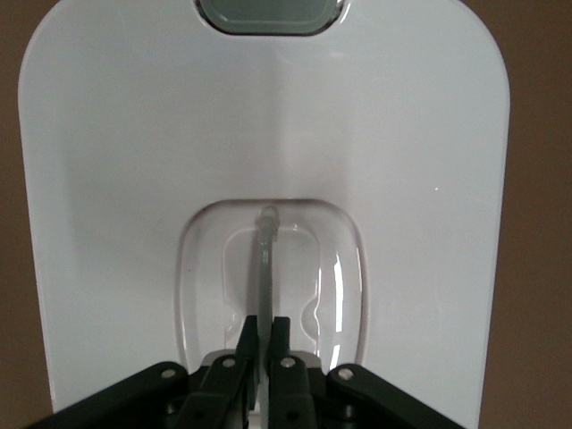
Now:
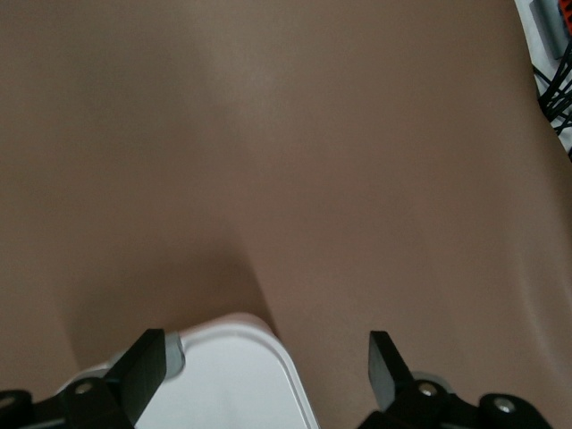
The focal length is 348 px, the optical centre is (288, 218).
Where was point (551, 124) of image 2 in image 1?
out of view
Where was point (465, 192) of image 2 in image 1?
out of view
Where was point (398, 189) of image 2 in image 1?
out of view
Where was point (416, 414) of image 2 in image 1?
on the gripper
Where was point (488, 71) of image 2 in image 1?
out of view
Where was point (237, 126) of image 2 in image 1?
out of view
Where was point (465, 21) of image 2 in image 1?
out of view
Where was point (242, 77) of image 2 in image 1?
out of view
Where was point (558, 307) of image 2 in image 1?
out of view
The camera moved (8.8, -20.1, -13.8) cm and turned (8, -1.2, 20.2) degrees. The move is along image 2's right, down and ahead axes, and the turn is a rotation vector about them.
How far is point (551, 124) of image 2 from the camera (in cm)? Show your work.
Same point in image 1: out of view, so can't triangulate
Depth by eye ≈ 48.8 cm
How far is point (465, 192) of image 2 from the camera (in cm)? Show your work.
Same point in image 1: out of view, so can't triangulate
Depth by eye ≈ 47.5 cm
